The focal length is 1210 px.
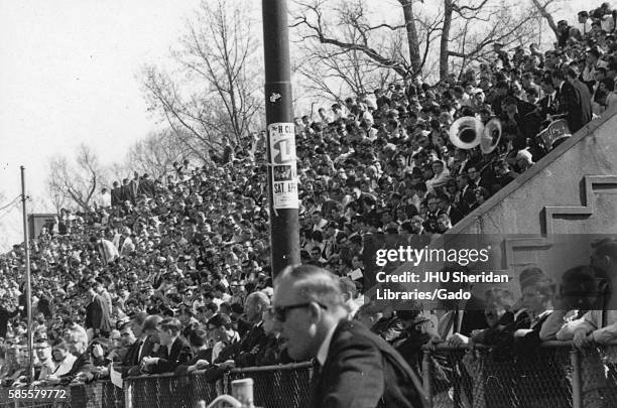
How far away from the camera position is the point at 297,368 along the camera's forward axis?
9180mm

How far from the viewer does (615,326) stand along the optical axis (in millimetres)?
6684

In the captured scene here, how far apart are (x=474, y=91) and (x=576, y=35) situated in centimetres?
205

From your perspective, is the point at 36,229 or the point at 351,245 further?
the point at 36,229

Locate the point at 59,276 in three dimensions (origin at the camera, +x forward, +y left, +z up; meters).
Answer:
(35.16, 7.23, -2.11)

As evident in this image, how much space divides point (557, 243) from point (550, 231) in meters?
0.20

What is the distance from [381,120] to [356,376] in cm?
2122

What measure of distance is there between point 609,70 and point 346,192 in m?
5.92

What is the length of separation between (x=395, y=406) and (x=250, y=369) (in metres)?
5.83

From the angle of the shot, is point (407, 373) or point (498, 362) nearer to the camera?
point (407, 373)

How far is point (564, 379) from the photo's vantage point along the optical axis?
731 centimetres

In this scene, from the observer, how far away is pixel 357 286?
15.6 meters

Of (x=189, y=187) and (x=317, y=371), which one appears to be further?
(x=189, y=187)

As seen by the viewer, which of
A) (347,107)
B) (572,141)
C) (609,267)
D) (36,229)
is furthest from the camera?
(36,229)

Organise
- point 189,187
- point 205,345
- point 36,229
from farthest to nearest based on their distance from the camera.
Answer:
point 36,229
point 189,187
point 205,345

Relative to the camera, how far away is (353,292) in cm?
1106

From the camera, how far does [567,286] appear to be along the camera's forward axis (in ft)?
25.5

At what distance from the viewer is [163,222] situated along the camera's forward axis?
3394 cm

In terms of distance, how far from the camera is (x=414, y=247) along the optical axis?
50.2 feet

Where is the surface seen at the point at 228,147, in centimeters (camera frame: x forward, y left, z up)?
(3594, 238, 168)

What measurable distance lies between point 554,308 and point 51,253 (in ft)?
104

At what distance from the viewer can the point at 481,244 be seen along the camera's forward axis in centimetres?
1531

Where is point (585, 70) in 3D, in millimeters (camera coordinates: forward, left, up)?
(17938, -4108, 1990)
